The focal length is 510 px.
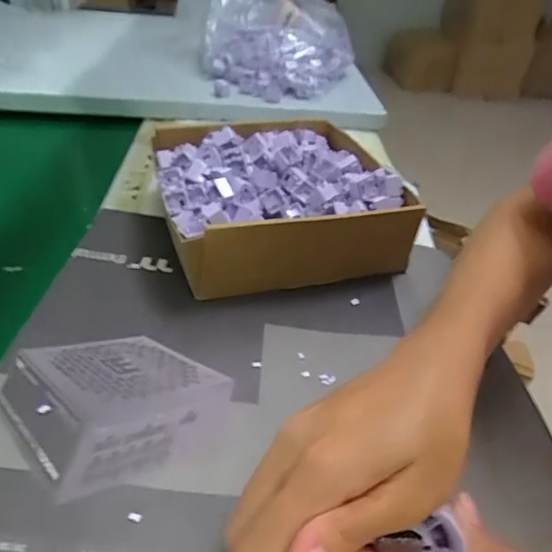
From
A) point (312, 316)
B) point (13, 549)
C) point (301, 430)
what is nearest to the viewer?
point (301, 430)

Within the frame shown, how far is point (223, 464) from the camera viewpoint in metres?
0.298

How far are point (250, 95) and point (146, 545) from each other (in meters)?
0.647

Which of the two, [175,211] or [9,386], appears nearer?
[9,386]

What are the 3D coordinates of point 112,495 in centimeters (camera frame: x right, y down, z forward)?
(-8.7, 11.6, 27.3)

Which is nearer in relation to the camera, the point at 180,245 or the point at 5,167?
the point at 180,245

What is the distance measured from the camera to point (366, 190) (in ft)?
1.490

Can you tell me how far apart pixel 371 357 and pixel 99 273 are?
236 mm

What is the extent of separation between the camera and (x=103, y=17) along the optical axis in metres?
0.934

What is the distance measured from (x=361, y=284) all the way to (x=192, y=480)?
0.765 feet

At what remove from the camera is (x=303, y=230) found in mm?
397

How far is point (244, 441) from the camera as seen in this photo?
0.312 meters

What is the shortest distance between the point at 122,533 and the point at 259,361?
0.461ft

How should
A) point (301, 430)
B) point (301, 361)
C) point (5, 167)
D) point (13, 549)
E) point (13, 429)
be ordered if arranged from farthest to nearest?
1. point (5, 167)
2. point (301, 361)
3. point (13, 429)
4. point (13, 549)
5. point (301, 430)

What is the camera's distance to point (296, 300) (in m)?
0.428

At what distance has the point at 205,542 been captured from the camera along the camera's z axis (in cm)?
26.0

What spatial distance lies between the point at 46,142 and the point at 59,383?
0.530 m

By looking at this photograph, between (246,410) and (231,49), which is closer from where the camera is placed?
(246,410)

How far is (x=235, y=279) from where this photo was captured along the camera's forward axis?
40.7 centimetres

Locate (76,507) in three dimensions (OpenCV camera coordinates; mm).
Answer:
(-102, 119, 263)

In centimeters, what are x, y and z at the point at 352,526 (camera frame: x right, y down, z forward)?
(2.8, 9.3, 19.0)

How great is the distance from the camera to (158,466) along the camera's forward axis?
0.958 ft

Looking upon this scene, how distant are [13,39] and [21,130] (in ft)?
0.702
